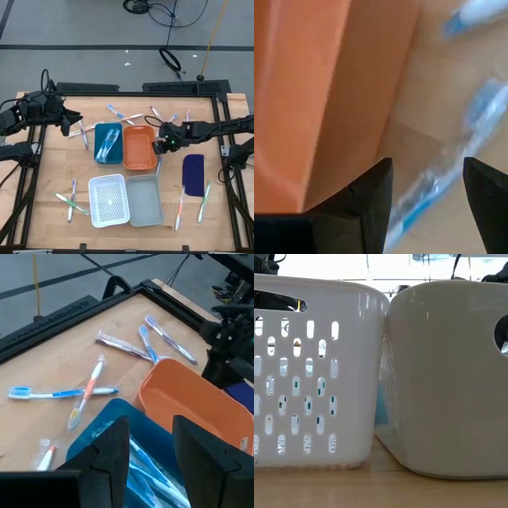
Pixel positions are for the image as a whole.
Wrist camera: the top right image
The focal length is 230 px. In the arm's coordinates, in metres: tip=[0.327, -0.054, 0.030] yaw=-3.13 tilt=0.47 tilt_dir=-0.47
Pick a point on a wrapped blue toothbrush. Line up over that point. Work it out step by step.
Wrapped blue toothbrush: pixel (468, 143)
Spot straight below the gripper: (446, 150)
Error right in the image ≈ 0.013 m
Error up in the image ≈ 0.006 m
Image right, in the arm's axes = (cos(yaw), sin(yaw)) = (cos(-3.13), sin(-3.13)) = (-1.000, -0.012)
Image up, in the arm's axes = (-sin(yaw), cos(yaw)) = (0.012, -1.000)
Move = error right · image right + error up · image up = 0.013 · (-1.000, -0.012) + 0.006 · (0.012, -1.000) = (-0.013, -0.006) m
Goal = tip + move = (0.327, -0.054) + (-0.013, -0.006) = (0.314, -0.060) m
Length of the move = √((-0.013)² + (-0.006)²) = 0.014 m
Lined up before moving (within 0.02 m)? 0.014 < 0.02, so yes
